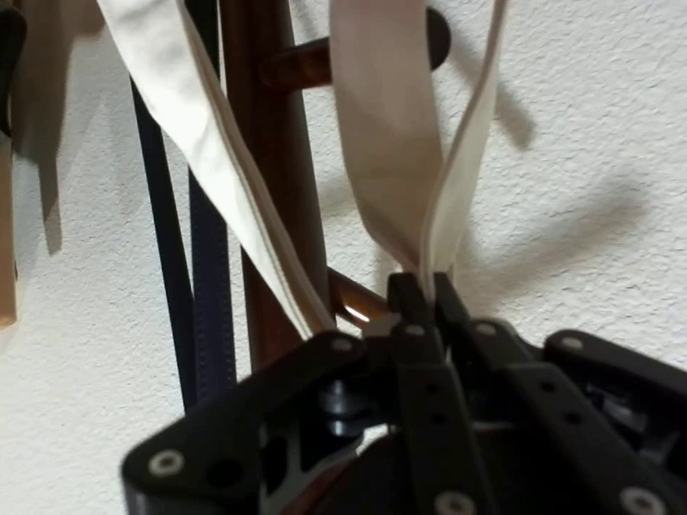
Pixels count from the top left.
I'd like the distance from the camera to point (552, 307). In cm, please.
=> Approximately 39.8 centimetres.
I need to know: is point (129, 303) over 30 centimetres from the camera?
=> Yes.
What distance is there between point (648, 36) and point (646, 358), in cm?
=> Approximately 36.7 centimetres.
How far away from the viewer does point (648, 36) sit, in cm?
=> Approximately 39.4 centimetres.
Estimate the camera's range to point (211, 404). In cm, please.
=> Approximately 9.9 centimetres.
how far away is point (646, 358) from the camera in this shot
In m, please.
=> Approximately 0.118 metres.
